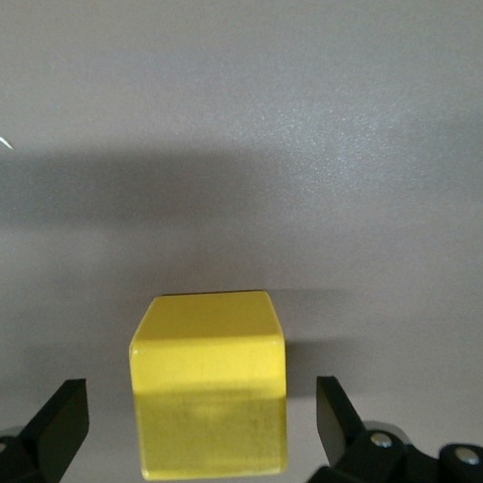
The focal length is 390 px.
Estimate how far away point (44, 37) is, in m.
0.151
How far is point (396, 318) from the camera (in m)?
0.173
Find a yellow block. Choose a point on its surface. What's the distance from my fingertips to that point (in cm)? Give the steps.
Where the fingertips would meet: pixel (202, 384), depth ≈ 16.4 cm
Yellow block: pixel (206, 351), depth ≈ 12.4 cm
Forward = object depth − fingertip depth = 12.4 − 16.4 = -4.0 cm
Right of the fingertips ≈ 0.4 cm
Down from the fingertips ≈ -2.5 cm
Total distance = √(forward² + right² + down²) = √((-4.0)² + 0.4² + (-2.5)²) = 4.7 cm
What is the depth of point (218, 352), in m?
0.124
